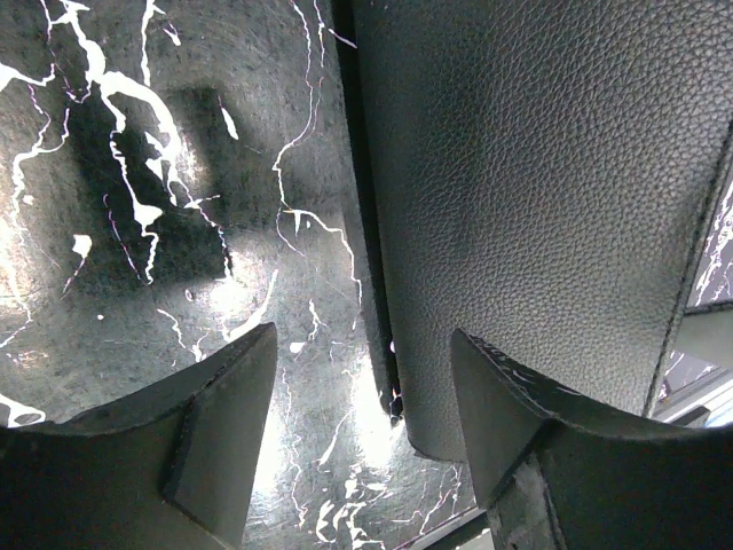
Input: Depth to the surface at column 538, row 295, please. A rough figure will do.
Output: 0.17 meters.
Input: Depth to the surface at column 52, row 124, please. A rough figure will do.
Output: 0.12 meters.
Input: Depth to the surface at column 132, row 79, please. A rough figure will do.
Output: 0.13 meters.
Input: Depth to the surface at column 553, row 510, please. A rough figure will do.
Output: 0.07 meters.
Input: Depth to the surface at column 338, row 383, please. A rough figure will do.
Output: 0.22 meters.
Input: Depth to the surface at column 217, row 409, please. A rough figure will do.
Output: 0.09 meters.
